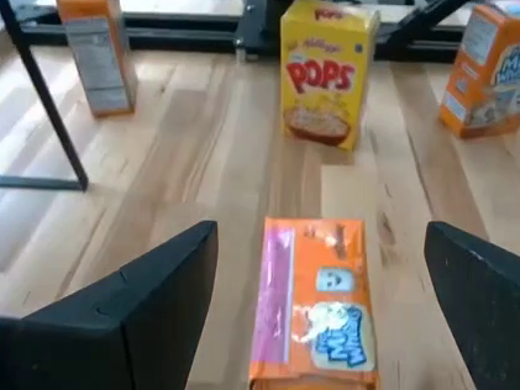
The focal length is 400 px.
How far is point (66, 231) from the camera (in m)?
0.311
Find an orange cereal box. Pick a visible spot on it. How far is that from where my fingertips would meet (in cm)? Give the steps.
Where the fingertips would meet: at (327, 241), depth ≈ 11.0 cm
Orange cereal box: at (314, 340), depth ≈ 13.1 cm
Forward = object depth - fingertip depth = 13.1 - 11.0 = 2.1 cm
Right of the fingertips ≈ -0.2 cm
Down from the fingertips ≈ 3.6 cm
Distance = sqrt(forward^2 + right^2 + down^2) = sqrt(2.1^2 + (-0.2)^2 + 3.6^2) = 4.2 cm
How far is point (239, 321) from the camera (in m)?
0.262
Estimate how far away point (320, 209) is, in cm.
33.3
